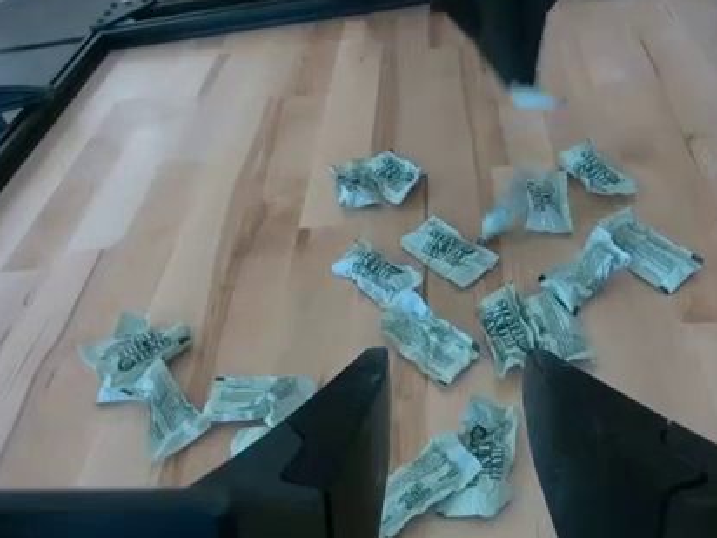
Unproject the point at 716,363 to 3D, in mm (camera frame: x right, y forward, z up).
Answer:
(171, 254, -45)

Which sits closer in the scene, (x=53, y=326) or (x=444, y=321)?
(x=444, y=321)

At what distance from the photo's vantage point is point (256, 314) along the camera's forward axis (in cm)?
33.8

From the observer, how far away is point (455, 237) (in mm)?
340

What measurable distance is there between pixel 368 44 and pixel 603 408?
20.64 inches

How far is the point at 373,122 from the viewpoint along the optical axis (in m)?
0.451

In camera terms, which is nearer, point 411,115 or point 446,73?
point 411,115

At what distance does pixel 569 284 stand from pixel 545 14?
139 millimetres

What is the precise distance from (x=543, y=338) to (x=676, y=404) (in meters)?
0.067

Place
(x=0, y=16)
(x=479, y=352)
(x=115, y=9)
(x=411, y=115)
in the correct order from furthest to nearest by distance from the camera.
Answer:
(x=0, y=16), (x=115, y=9), (x=411, y=115), (x=479, y=352)

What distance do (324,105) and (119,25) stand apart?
32.7cm

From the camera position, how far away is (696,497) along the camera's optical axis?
0.053 m

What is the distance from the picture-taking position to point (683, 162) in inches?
13.73

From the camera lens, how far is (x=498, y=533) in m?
0.227

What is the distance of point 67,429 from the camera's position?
0.312 m

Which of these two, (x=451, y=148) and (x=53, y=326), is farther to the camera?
(x=451, y=148)

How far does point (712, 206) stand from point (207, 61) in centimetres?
47.9

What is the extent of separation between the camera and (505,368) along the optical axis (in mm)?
271

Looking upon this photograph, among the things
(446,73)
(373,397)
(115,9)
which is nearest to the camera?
(373,397)

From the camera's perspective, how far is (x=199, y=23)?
627 millimetres

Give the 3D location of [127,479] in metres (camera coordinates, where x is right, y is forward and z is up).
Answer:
(-0.112, 0.283, -0.103)

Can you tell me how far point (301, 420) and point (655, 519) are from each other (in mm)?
44

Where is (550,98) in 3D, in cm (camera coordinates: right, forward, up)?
(15.0, 42.6, 13.2)
